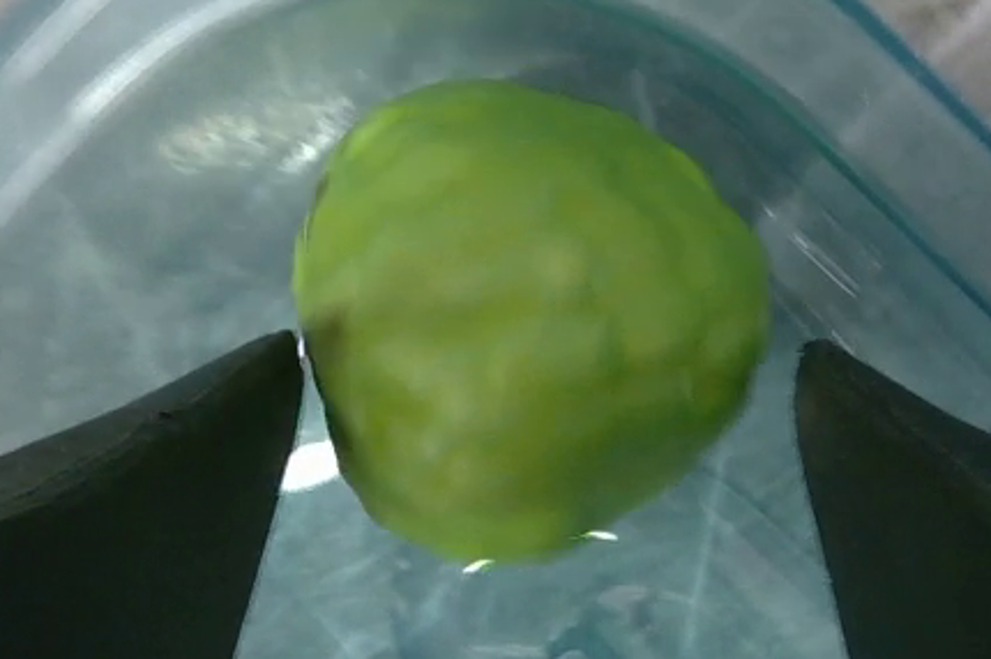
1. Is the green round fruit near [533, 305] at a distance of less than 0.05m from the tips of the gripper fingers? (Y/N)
Y.
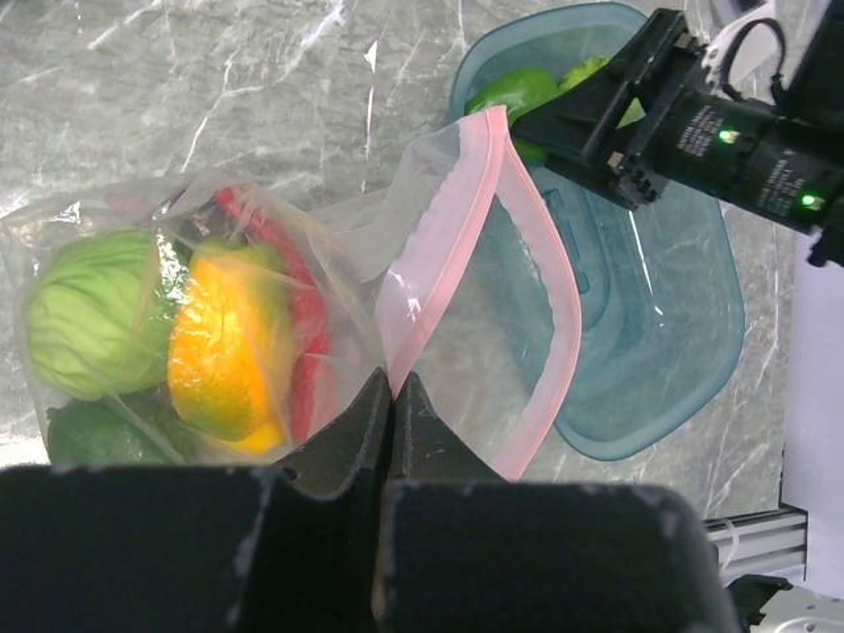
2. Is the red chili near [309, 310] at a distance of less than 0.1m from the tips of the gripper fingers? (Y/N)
N.
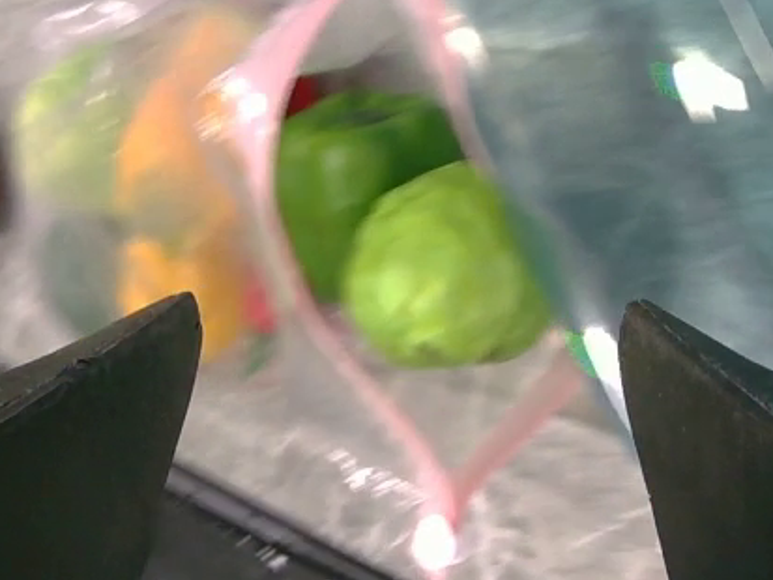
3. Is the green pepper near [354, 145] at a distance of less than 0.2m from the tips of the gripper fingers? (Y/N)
Y.
